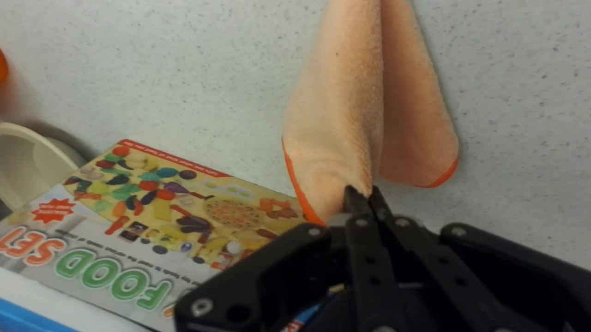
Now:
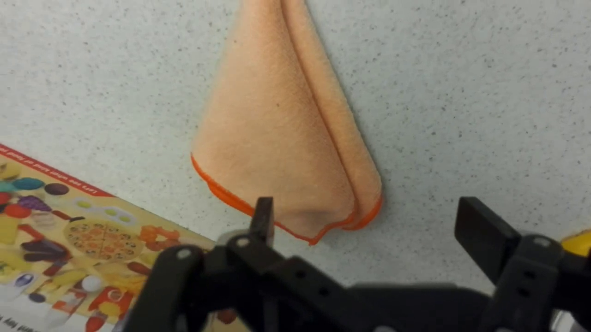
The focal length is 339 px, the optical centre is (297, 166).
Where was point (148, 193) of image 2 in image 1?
[259, 171]
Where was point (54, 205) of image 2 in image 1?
[189, 188]
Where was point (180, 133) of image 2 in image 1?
[284, 114]
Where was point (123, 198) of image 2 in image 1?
[238, 177]
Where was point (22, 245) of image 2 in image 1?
[177, 221]
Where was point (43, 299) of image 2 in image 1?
[203, 260]
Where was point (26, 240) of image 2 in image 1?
[178, 217]
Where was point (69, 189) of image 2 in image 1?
[196, 173]
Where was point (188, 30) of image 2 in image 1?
[285, 18]
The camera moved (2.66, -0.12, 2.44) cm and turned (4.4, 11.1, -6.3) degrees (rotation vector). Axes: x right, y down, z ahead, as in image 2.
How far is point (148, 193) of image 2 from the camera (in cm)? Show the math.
In image 1: (259, 171)
Lens distortion: small
Without the rotation = (259, 171) rotated by (-4.4, -11.1, 6.3) degrees = (188, 190)
Parallax in x = 188 - 148 = 40 px
Pixels from centre = 188 - 297 = -109 px
Depth = (focal length · move right - pixels from centre · move ahead) / parallax = (339 · 2.66 - (-109) · 2.44) / 40 = (901.74 - (-265.96)) / 40 = 1167.7 / 40 = 29.2 cm
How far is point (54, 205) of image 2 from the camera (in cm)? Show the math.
In image 1: (189, 188)
Lens distortion: small
Without the rotation = (189, 188) rotated by (-4.4, -11.1, 6.3) degrees = (106, 200)
Parallax in x = 106 - 54 = 52 px
Pixels from centre = 106 - 297 = -191 px
Depth = (focal length · move right - pixels from centre · move ahead) / parallax = (339 · 2.66 - (-191) · 2.44) / 52 = (901.74 - (-466.04)) / 52 = 1367.78 / 52 = 26.3 cm
